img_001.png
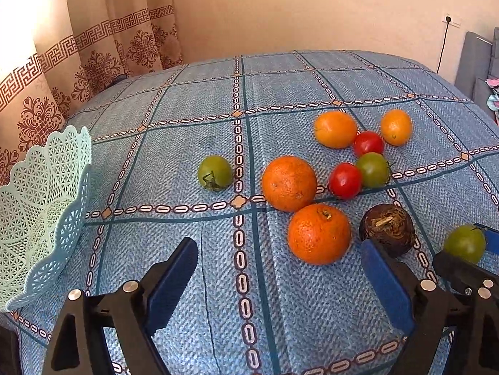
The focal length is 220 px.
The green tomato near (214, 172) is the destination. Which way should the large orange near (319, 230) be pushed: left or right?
left
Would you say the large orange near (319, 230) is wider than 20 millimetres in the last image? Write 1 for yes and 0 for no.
1
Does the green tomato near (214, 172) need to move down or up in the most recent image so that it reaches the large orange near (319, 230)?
down
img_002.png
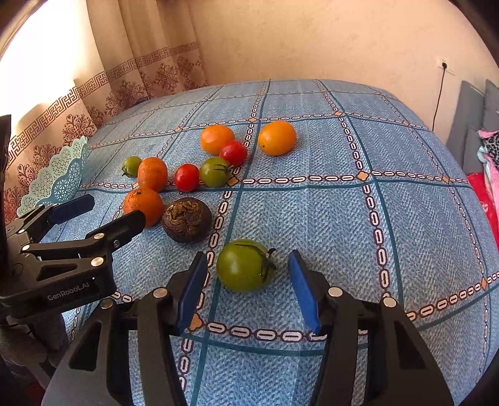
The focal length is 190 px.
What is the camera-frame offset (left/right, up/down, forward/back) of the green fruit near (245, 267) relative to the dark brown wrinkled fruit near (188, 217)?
right 43 millimetres, down 24 millimetres, back 40 millimetres
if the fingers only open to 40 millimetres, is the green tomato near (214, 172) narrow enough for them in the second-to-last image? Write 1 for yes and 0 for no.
1
